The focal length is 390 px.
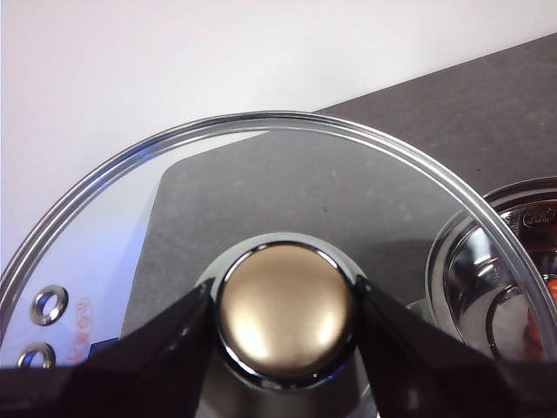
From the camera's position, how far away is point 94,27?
2.334 feet

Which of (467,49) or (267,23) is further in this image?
(467,49)

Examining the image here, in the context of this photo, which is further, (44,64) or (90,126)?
(90,126)

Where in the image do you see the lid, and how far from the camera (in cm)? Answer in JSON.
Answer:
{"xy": [262, 201], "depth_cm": 72.2}

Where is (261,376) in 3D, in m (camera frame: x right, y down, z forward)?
(-0.006, 0.043, 0.102)

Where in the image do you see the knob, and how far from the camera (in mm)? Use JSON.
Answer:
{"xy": [285, 305], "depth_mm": 108}

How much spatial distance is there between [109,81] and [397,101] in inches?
22.34

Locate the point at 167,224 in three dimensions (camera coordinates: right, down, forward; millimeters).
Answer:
(-228, 28, 767)

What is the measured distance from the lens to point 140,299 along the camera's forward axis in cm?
65.5

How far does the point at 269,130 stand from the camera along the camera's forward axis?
0.17 m

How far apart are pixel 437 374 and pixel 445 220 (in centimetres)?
52.9

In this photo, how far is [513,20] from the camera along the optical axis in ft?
2.46

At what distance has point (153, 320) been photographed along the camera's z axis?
99mm

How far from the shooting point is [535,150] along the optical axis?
1.950 feet

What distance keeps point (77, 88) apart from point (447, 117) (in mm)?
704

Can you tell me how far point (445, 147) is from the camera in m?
0.66

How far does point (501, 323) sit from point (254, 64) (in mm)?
607

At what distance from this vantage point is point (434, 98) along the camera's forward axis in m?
0.76

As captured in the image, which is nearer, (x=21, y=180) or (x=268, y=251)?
(x=268, y=251)
